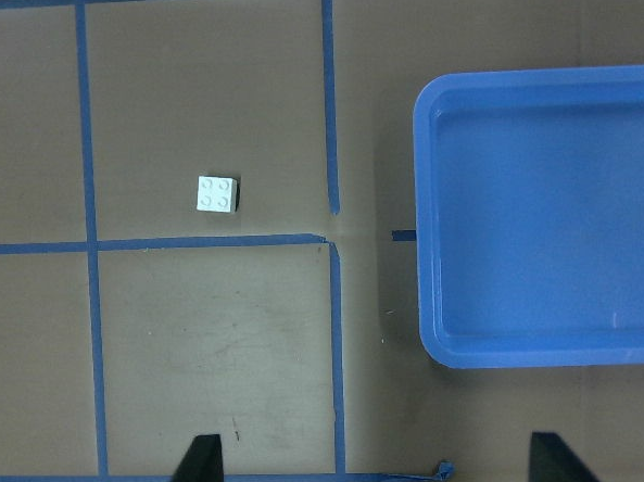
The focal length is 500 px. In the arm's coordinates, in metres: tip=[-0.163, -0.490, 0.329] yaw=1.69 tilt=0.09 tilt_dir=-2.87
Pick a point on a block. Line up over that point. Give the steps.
Block: at (217, 193)
Where the gripper would land: (359, 307)
Offset right in the image: about -0.134 m
Offset up in the image: about 0.113 m
Image right, in the arm's axes = (cos(yaw), sin(yaw)) = (cos(1.69), sin(1.69)) = (-0.119, 0.993)
Image up, in the arm's axes = (-sin(yaw), cos(yaw)) = (-0.993, -0.119)
Move = offset right * image right + offset up * image up = -0.134 * (-0.119, 0.993) + 0.113 * (-0.993, -0.119) = (-0.096, -0.147) m
Target = tip + move = (-0.163, -0.490) + (-0.096, -0.147) = (-0.259, -0.637) m
Distance to move = sqrt((-0.096)^2 + (-0.147)^2) = 0.176 m
Lined up before the move (within 0.02 m)? 0.176 >= 0.02, so no
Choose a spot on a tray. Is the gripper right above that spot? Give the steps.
Tray: at (550, 169)
Where the gripper would land: (359, 307)
Offset right in the image: about 0.183 m
Offset up in the image: about 0.129 m
Image right, in the arm's axes = (cos(yaw), sin(yaw)) = (cos(1.69), sin(1.69)) = (-0.119, 0.993)
Image up, in the arm's axes = (-sin(yaw), cos(yaw)) = (-0.993, -0.119)
Move = offset right * image right + offset up * image up = 0.183 * (-0.119, 0.993) + 0.129 * (-0.993, -0.119) = (-0.150, 0.166) m
Target = tip + move = (-0.163, -0.490) + (-0.150, 0.166) = (-0.313, -0.324) m
Distance to move = sqrt((-0.150)^2 + 0.166^2) = 0.224 m
Lined up (within 0.02 m)? 0.224 >= 0.02, so no
